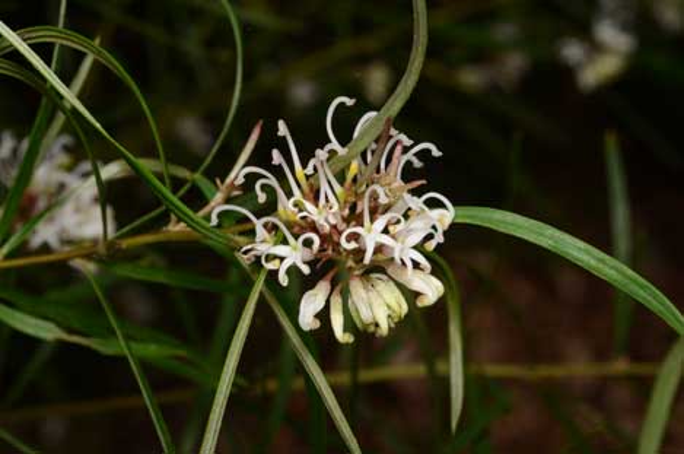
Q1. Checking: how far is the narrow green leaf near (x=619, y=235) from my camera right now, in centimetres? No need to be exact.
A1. about 24cm

